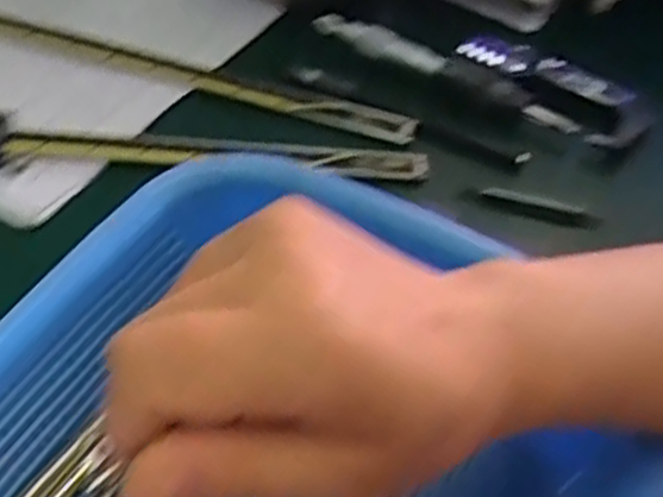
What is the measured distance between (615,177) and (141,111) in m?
0.25

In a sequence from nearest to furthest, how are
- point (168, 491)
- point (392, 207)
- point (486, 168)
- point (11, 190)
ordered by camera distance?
point (168, 491), point (392, 207), point (11, 190), point (486, 168)

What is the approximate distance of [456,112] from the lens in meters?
0.49

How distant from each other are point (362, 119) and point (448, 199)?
2.50 inches

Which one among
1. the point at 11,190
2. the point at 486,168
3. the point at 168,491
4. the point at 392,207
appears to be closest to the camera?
the point at 168,491

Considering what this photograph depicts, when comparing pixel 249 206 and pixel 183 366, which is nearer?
pixel 183 366

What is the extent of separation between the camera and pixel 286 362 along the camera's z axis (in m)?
0.20

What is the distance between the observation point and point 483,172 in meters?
0.47

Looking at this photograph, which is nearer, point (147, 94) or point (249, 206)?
point (249, 206)

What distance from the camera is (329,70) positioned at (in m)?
0.50

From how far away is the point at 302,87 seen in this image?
498 millimetres

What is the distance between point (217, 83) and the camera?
0.49 meters

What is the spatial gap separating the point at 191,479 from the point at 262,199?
177 millimetres

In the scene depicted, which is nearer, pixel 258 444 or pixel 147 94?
pixel 258 444

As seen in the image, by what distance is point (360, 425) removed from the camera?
20.9 centimetres

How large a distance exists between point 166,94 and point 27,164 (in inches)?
3.35

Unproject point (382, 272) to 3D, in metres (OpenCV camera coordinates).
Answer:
(0.013, 0.006, 0.236)

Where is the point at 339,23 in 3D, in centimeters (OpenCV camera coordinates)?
(0.5, -12.7, 51.4)

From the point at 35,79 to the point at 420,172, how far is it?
216mm

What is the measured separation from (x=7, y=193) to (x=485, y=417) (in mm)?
283

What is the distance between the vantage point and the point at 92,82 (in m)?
0.49

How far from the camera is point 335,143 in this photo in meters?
0.48

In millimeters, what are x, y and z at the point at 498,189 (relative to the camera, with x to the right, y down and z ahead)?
(82, -29, 462)
